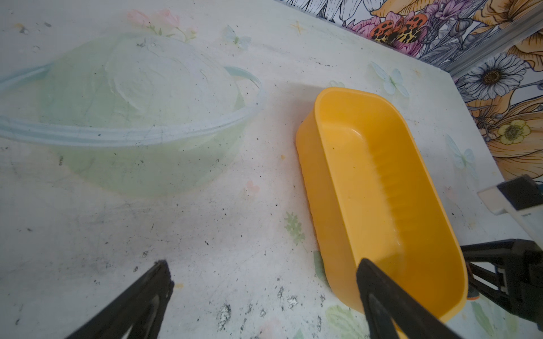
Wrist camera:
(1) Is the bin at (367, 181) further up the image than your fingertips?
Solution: yes
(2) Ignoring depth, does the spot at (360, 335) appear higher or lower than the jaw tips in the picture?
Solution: lower
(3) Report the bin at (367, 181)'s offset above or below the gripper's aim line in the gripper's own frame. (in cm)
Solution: 6.9 centimeters down
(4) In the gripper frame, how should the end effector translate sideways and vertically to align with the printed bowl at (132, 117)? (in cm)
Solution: 13.7 centimeters to the left; 3.9 centimeters up
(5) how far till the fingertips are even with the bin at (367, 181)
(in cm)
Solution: 19.1 centimeters
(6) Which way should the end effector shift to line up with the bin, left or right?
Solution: right
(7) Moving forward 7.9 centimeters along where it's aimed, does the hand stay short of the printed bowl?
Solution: yes
